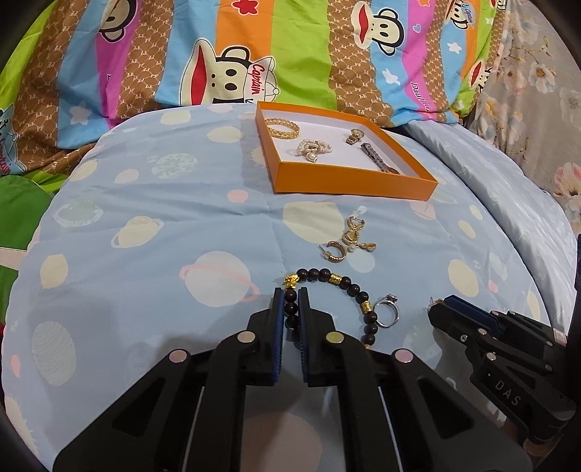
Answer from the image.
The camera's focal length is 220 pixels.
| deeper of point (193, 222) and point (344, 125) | Point (344, 125). |
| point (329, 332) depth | 83 mm. |
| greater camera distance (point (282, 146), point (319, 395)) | Point (282, 146). |
